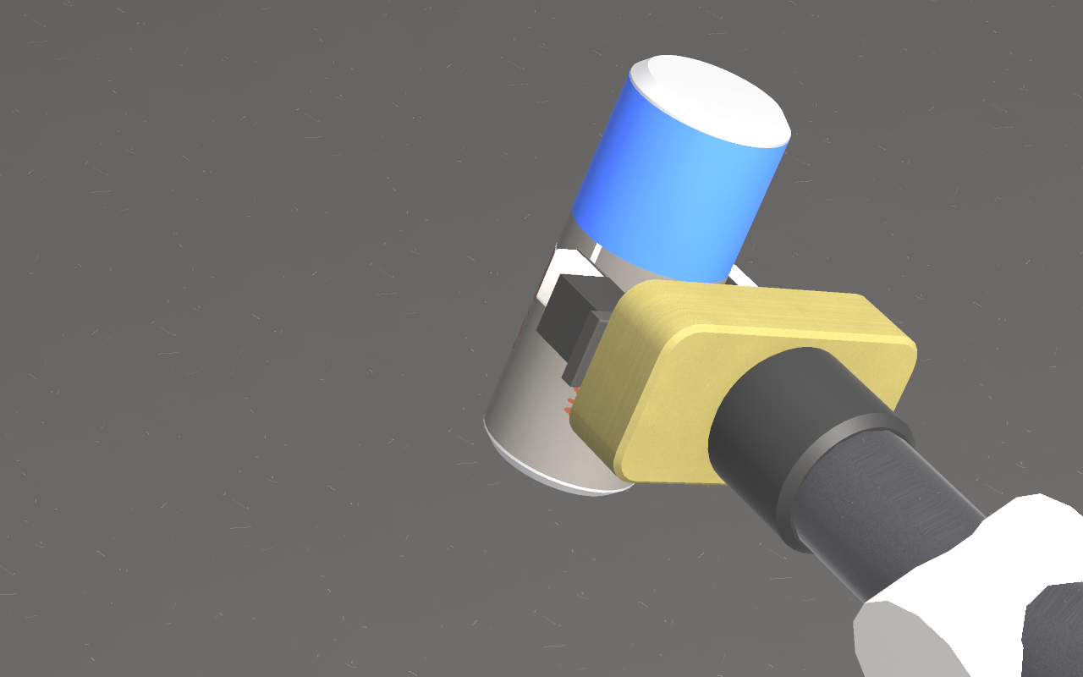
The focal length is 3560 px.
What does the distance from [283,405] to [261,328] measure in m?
0.068

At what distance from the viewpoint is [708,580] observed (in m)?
2.246

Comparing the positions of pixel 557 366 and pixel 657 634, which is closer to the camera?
pixel 557 366

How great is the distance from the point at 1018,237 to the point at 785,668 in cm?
40.4

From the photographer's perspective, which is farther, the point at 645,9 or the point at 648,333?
the point at 645,9

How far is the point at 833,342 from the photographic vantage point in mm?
1058

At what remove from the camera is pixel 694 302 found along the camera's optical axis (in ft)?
3.405

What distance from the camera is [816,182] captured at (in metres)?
2.470

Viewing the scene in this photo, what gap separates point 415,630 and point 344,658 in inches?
1.91

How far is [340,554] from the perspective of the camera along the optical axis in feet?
7.379

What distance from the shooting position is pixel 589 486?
1115mm

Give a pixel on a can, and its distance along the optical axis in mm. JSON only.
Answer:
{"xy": [640, 227], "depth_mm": 1078}

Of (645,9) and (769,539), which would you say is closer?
(769,539)

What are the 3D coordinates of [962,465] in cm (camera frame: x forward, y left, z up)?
(231.2, -27.3, -8.2)

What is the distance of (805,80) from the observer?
8.311ft

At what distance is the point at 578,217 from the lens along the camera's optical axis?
1095mm

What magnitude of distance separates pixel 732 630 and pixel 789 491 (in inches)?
47.63

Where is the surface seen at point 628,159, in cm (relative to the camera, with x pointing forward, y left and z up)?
(107.7, -2.6, 5.4)
